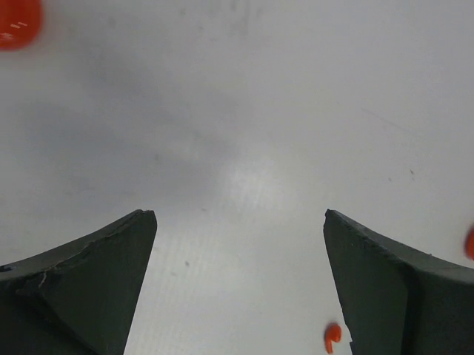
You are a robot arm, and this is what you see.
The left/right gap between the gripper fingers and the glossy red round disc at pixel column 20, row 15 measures 12 cm left.
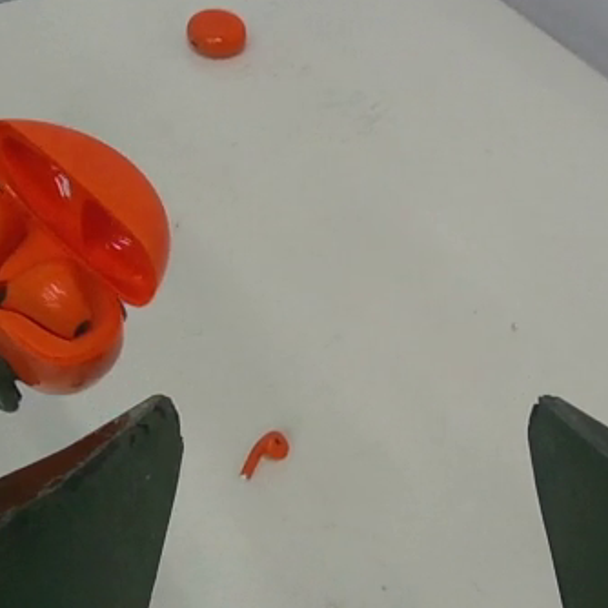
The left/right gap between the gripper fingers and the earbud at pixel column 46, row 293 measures 6 cm left.
